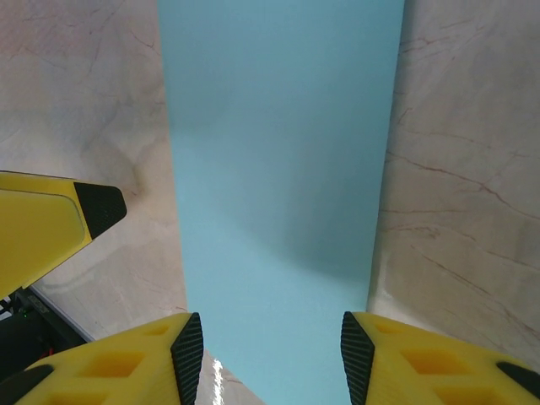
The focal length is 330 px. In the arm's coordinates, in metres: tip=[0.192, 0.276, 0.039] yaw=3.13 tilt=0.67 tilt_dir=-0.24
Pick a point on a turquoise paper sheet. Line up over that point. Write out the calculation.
Turquoise paper sheet: at (278, 84)
Where the gripper would land: (323, 283)
Error right in the picture ~ -0.018 m
Error up in the picture ~ 0.066 m
Picture right, in the arm's axes = (cos(yaw), sin(yaw)) = (cos(3.13), sin(3.13)) = (-1.000, 0.012)
Picture up, in the arm's axes = (-sin(yaw), cos(yaw)) = (-0.012, -1.000)
Move = error right * picture right + error up * picture up = -0.018 * (-1.000, 0.012) + 0.066 * (-0.012, -1.000) = (0.017, -0.066) m
Target = tip + move = (0.192, 0.276) + (0.017, -0.066) = (0.209, 0.210) m
Distance to move = sqrt(0.017**2 + (-0.066)**2) = 0.068 m
Lined up before moving (within 0.02 m)? 0.068 >= 0.02, so no
